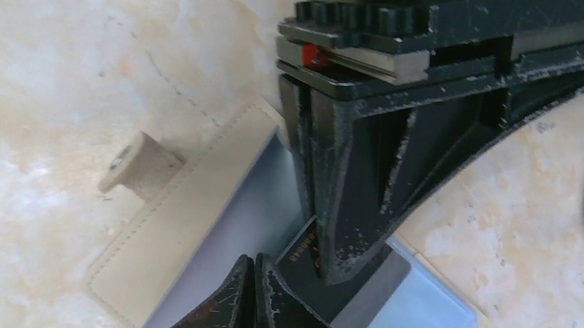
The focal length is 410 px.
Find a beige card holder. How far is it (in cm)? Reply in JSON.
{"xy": [133, 275], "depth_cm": 16.7}
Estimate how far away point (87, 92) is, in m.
0.158
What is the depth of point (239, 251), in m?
0.174
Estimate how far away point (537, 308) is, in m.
0.203
